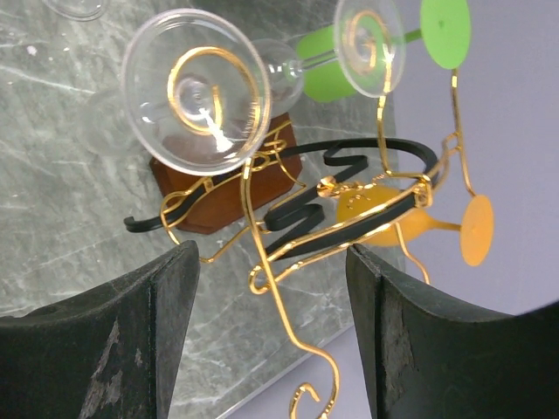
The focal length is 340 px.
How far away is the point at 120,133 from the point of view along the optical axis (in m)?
0.381

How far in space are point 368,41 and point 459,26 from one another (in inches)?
5.57

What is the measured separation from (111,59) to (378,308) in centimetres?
39.1

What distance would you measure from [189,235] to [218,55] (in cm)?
32.1

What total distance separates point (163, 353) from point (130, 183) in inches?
12.96

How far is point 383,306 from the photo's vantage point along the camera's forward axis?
10.0cm

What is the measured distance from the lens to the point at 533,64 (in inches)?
19.20

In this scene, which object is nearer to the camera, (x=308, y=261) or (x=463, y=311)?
(x=463, y=311)

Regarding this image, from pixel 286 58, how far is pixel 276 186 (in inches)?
9.63

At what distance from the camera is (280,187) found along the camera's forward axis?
0.513 m

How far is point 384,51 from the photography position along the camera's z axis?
233 millimetres

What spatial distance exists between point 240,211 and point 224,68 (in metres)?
0.323

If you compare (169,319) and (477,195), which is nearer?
(169,319)

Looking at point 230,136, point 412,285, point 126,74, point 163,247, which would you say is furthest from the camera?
point 163,247

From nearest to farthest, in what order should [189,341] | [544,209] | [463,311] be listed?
1. [463,311]
2. [189,341]
3. [544,209]

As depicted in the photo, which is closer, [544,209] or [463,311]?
[463,311]

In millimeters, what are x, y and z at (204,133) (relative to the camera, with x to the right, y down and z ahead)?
(-37, -34, 158)

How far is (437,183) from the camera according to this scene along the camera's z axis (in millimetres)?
265

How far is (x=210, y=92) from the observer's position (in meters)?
0.160

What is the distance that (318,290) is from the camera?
60.8 centimetres

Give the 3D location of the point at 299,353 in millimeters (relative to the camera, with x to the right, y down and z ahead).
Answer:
(23, 257, 598)

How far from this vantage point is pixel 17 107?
0.324m

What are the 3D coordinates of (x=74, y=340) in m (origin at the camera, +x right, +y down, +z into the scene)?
(-0.038, 0.024, 0.061)
